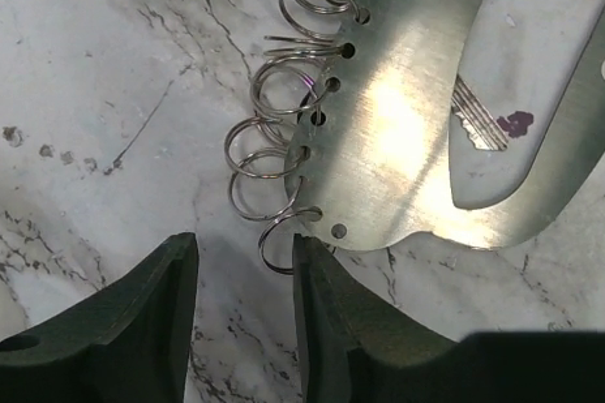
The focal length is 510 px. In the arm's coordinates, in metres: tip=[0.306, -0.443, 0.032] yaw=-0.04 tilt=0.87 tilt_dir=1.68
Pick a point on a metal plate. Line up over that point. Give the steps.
Metal plate: pixel (374, 171)
Where the gripper would land: (251, 245)
Gap right in the picture ≈ 0.037 m
Gap up in the picture ≈ 0.023 m
Picture right, in the arm's axes = (cos(yaw), sin(yaw)) = (cos(-0.04), sin(-0.04)) = (0.999, -0.040)
Picture up, in the arm's axes = (-sin(yaw), cos(yaw)) = (0.040, 0.999)
Move = gap right × picture right + gap up × picture up = 0.037 × (0.999, -0.040) + 0.023 × (0.040, 0.999) = (0.038, 0.021) m
Target = tip + move = (0.306, -0.443) + (0.038, 0.021) = (0.344, -0.422) m
Length of the move = √(0.038² + 0.021²) = 0.043 m
Already lined up (within 0.02 m)? 0.043 ≥ 0.02, so no
